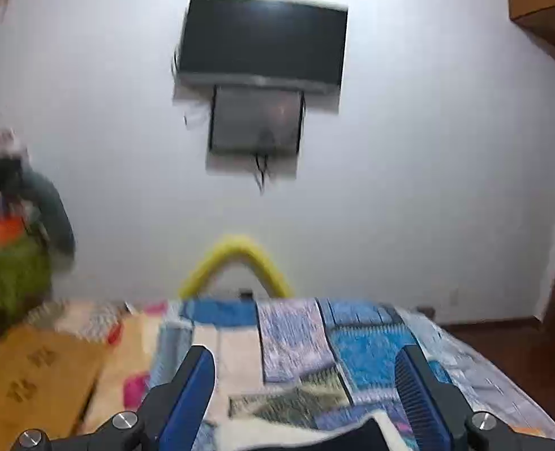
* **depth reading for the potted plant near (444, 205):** no potted plant visible
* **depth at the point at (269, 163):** 1.60 m
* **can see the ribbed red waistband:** NO
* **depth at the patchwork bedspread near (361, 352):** 0.77 m
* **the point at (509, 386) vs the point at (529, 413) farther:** the point at (509, 386)
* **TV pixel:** (262, 43)
